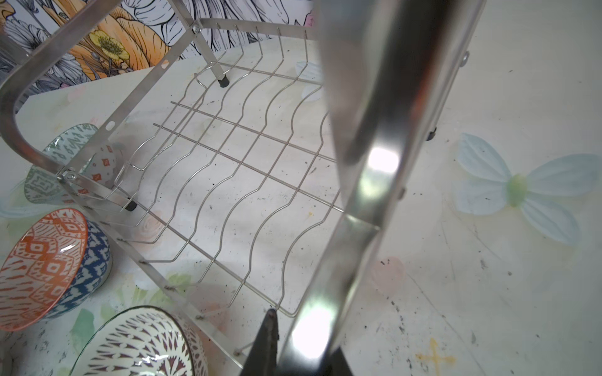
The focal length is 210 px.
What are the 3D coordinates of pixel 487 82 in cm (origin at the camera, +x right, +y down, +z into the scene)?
(21.5, -12.3, 23.5)

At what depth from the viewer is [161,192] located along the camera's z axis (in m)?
0.29

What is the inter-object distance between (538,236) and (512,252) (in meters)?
0.02

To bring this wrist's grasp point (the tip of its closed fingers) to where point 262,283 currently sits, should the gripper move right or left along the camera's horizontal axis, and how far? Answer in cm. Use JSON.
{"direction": "left", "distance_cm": 3.1}

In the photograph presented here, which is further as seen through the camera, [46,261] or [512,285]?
[46,261]

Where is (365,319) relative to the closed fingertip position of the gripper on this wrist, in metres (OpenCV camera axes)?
(0.061, 0.045, 0.085)

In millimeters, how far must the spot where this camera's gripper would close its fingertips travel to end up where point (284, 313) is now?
112

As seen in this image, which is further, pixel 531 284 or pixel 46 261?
pixel 46 261

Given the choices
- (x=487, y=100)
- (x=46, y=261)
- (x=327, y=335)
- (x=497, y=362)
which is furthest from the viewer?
(x=46, y=261)

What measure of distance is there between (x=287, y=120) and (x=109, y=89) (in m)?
0.44

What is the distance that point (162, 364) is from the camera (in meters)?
0.19

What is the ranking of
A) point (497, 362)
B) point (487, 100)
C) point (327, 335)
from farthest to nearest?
point (487, 100) → point (497, 362) → point (327, 335)

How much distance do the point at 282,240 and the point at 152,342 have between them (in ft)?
0.47

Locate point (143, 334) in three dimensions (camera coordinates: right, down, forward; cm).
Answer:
(-13.3, 11.1, 18.5)

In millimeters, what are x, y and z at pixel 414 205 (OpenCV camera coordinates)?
(116, 6, 204)

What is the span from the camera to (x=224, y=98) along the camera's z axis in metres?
0.33

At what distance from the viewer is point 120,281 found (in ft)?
0.84

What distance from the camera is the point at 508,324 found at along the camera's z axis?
0.16m

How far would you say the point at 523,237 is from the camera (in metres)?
0.17

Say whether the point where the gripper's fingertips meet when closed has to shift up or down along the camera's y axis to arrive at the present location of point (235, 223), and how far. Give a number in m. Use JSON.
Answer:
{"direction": "up", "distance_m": 0.024}

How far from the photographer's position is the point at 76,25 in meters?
0.21

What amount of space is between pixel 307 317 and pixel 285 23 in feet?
1.45

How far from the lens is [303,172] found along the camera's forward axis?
24.4cm

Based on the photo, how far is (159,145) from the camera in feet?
1.08

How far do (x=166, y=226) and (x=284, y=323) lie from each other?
0.18 metres

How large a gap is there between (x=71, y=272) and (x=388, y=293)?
1.174ft

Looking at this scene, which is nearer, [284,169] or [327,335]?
[327,335]
